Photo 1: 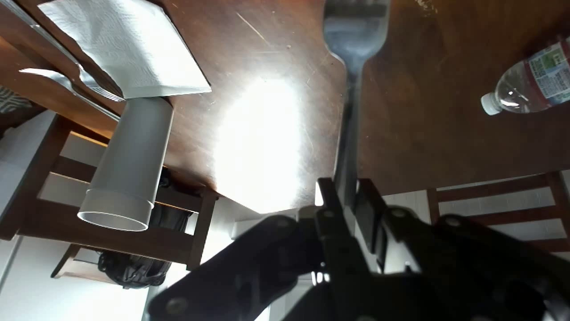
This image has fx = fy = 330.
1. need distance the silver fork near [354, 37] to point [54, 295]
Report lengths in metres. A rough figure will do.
1.88
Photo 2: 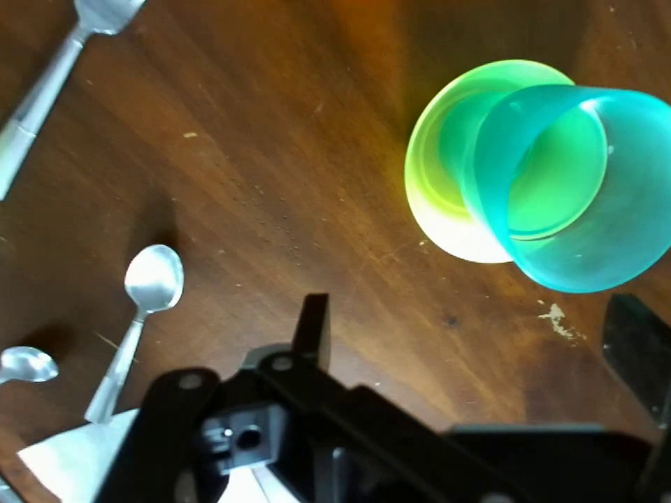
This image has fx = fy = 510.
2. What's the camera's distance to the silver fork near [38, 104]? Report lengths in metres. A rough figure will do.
0.31
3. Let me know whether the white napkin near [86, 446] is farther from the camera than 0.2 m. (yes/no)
yes
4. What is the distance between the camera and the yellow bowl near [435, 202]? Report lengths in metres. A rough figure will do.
0.33
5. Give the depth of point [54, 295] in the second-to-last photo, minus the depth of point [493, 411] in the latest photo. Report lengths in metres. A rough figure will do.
1.09
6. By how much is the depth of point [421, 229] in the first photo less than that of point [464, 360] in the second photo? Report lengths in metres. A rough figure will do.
0.29
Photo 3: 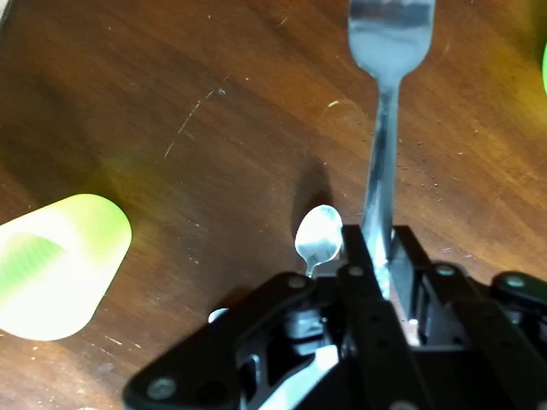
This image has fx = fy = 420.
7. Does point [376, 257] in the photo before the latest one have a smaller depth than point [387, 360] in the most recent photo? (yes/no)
no
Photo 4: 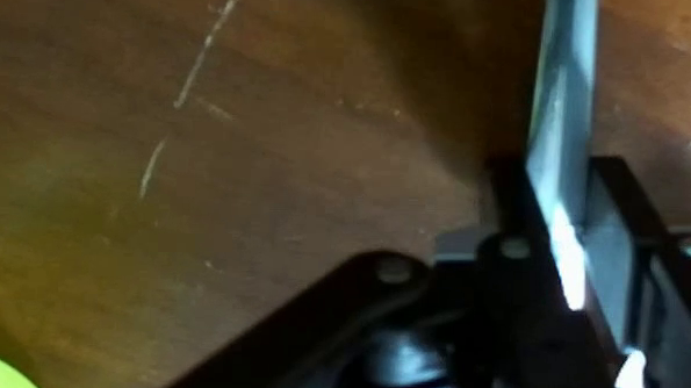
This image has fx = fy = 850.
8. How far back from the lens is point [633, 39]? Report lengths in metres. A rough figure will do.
0.16
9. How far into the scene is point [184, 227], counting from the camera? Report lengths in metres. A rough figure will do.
0.19
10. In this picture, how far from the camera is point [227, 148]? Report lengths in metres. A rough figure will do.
0.18
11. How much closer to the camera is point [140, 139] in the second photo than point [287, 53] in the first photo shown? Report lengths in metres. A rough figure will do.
0.10
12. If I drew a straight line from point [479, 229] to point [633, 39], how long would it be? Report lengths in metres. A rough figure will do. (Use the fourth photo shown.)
0.05
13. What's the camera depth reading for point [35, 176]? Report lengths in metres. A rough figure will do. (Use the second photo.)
0.33
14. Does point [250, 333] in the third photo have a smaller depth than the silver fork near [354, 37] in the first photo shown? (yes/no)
yes
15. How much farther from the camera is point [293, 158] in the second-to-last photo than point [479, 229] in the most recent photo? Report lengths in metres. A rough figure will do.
0.14
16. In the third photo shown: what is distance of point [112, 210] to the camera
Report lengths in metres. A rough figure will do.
0.31
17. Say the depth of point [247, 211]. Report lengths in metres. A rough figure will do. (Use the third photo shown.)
0.32
